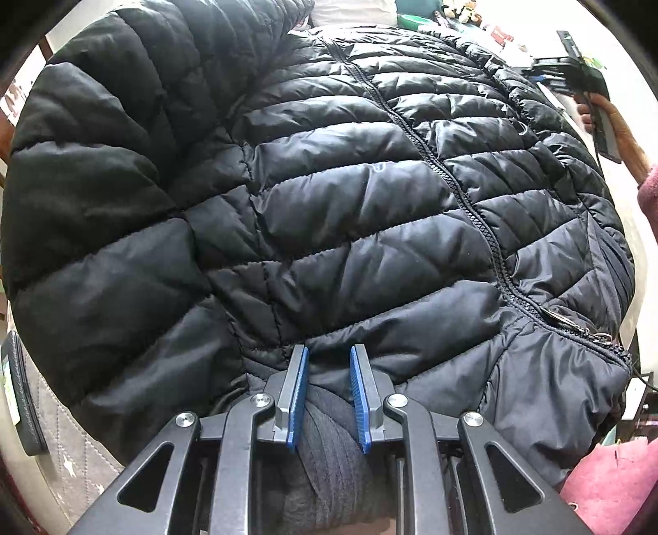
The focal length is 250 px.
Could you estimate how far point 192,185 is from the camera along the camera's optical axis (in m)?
0.137

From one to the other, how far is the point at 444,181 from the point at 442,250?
0.184ft

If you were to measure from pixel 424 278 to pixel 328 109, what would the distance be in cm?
14.3

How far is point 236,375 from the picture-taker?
4.56 inches

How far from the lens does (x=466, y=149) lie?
0.168 metres

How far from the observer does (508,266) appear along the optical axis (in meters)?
0.140

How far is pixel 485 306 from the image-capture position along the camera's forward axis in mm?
127

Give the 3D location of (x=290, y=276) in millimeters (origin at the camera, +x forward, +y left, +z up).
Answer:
(132, 21, 4)

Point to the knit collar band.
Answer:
[329, 449]

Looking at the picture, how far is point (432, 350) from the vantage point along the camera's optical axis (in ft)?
0.397

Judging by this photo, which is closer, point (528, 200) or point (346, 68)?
point (528, 200)

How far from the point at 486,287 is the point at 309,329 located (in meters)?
0.106

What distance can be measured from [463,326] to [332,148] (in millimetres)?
135

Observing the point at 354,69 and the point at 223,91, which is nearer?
the point at 223,91

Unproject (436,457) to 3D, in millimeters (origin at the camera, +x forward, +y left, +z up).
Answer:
(51, -28, -45)

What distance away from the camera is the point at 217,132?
15.1 centimetres

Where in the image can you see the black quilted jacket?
(329, 198)

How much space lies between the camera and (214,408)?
0.101 m

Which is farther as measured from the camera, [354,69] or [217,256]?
[354,69]
